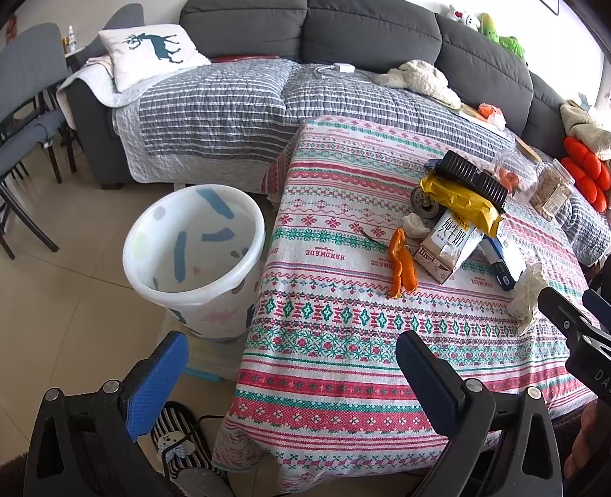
Q: What is the distance between the camera and the white bin at pixel column 196, row 256?
A: About 41.0 cm from the camera.
Q: Check if the spot at column 208, row 160 is closer to camera than the spot at column 463, row 264.
A: no
Q: How much distance separates the camera from the spot at column 439, row 133?
A: 50.7 cm from the camera.
Q: The spot at column 491, row 312 or the spot at column 123, row 316: which one is farther away from the camera?
A: The spot at column 123, row 316 is further.
Q: From the camera, how far is the spot at column 406, row 274?
A: Estimated at 23.8 cm.
Q: How much is the distance from the white bin at pixel column 196, row 256 to the spot at column 380, row 309?
A: About 32.6 cm, straight-line.
Q: Tell me how far into the scene the spot at column 380, row 309 sits, measured from the camera.
A: Around 22.5 cm.
